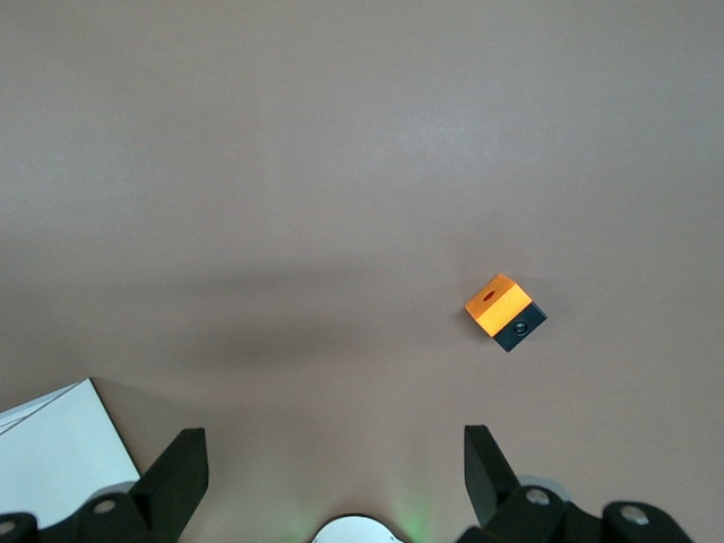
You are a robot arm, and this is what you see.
Q1. Depth of the surface at (106, 200) from the viewer?
A1. 62.5 cm

Q2. Estimate the distance from the camera to the surface at (188, 83).
A2. 59.5 cm

Q3. If I'm looking through this camera, how far away is the surface at (377, 213)?
A3. 62.5 cm

Q4. How far is the surface at (657, 253) from where the picture was taken?
A4. 63.1 cm

